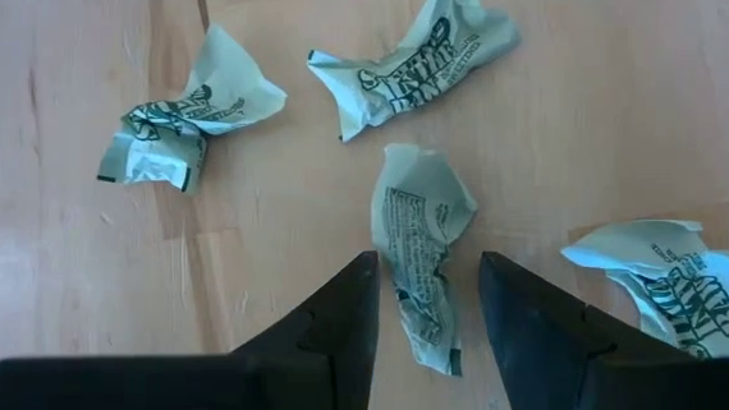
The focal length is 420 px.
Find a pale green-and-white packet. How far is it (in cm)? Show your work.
Pixel: (229, 98)
Opposite edges: (134, 182), (253, 60)
Size in pixels = √((253 − 134)² + (182 − 60)²) = 170 px
Actual size ≈ 4.6 cm
Depth = focal length × actual size / size in pixels = 420 × 4.6 / 170 = 11.4 cm
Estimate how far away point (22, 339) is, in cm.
11.5
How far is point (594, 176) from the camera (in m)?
0.108
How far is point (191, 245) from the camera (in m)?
0.114
